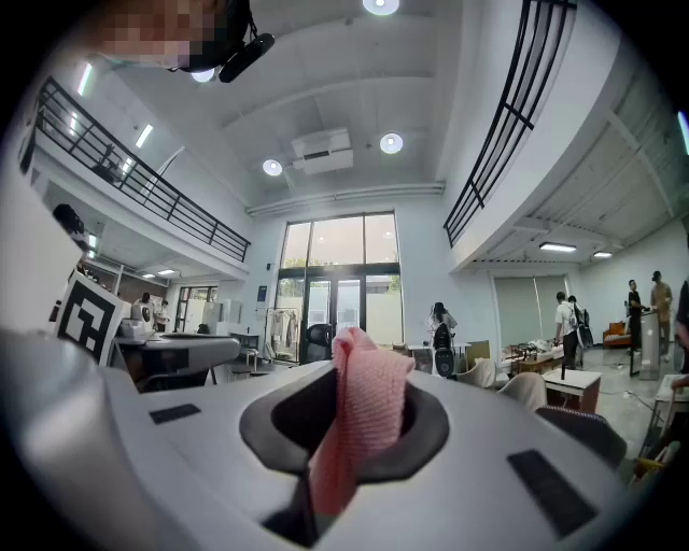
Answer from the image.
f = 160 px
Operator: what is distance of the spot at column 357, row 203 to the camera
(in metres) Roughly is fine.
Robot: Close to 4.6m.
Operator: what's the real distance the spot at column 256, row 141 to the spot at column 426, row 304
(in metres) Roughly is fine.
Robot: Somewhere around 6.1m.
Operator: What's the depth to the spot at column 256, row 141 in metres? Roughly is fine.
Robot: Its depth is about 3.3m.
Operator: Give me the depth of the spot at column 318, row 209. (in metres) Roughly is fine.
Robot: Around 4.9m.
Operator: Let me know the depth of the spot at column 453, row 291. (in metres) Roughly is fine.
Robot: Its depth is about 3.5m.
